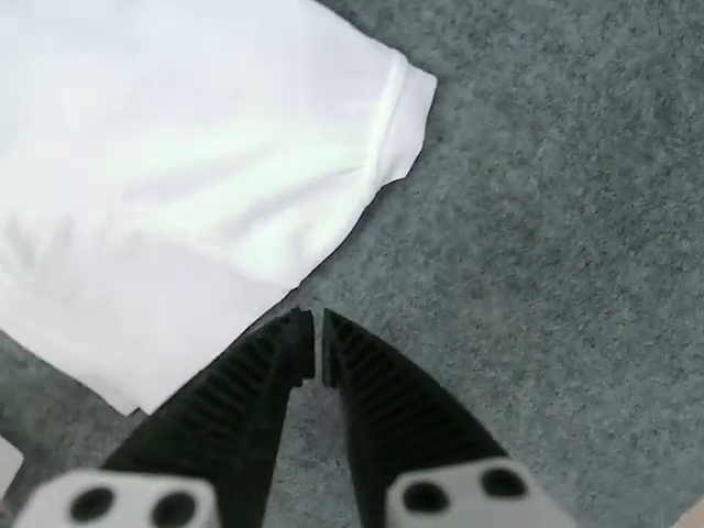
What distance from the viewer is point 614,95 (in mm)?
255

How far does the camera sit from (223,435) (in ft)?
0.292

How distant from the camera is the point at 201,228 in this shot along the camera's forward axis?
22.9cm

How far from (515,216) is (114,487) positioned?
0.231m

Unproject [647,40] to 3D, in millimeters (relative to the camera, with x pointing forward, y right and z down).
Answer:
(248, 150, -108)

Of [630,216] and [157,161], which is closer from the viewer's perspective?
[157,161]

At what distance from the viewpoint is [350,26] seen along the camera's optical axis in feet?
0.720

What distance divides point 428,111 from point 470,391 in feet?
0.537

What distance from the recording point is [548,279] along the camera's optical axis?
281mm

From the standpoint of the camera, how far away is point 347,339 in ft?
0.403

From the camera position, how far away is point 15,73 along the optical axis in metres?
0.200

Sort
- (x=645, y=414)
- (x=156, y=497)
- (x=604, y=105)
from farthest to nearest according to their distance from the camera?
(x=645, y=414), (x=604, y=105), (x=156, y=497)

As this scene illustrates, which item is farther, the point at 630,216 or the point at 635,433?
the point at 635,433

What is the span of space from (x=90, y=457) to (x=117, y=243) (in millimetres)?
123

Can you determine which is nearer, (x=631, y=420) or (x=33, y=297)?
(x=33, y=297)

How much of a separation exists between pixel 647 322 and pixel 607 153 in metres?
0.115

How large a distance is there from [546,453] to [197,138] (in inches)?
11.34

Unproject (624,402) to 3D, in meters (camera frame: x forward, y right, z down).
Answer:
(0.326, 0.181, 0.094)

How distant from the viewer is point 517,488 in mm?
77

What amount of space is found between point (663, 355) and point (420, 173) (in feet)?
0.683

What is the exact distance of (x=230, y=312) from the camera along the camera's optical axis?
24.7 cm

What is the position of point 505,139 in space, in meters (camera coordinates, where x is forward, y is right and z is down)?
(0.251, 0.080, -0.059)

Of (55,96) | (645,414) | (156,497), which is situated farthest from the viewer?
(645,414)
